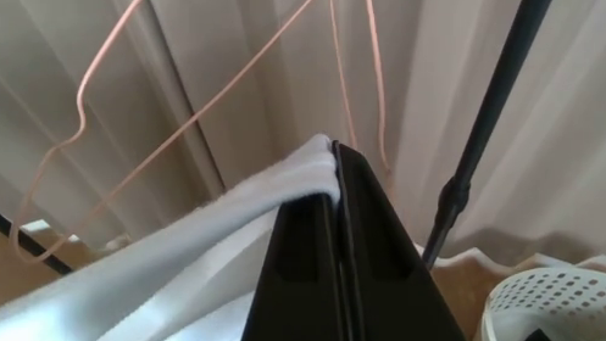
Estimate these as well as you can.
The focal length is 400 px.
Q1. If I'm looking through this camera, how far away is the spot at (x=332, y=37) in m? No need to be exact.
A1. Roughly 0.65 m.

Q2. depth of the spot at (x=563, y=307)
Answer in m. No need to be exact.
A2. The depth is 1.05 m.

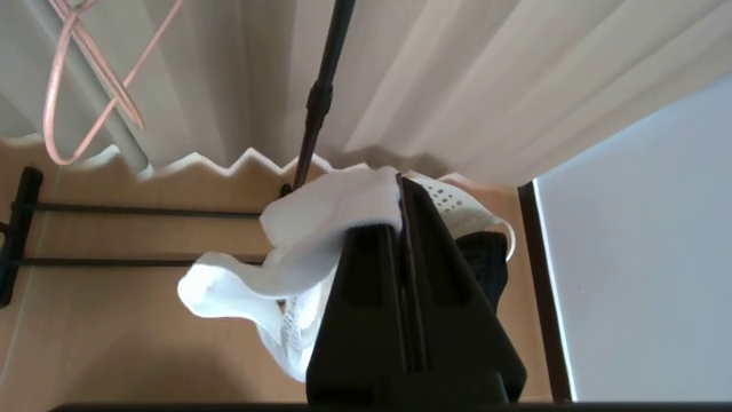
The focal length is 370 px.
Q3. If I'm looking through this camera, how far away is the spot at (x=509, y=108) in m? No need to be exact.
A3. Roughly 1.01 m.

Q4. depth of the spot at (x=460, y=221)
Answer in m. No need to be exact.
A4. The depth is 1.20 m.

